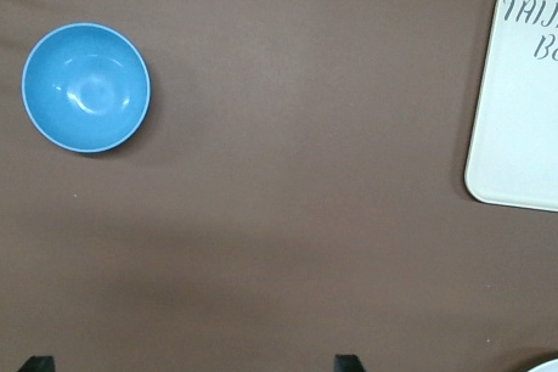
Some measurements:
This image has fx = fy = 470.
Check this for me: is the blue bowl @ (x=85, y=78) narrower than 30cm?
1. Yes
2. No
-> 1. Yes
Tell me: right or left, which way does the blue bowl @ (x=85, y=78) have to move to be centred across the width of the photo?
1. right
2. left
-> 1. right
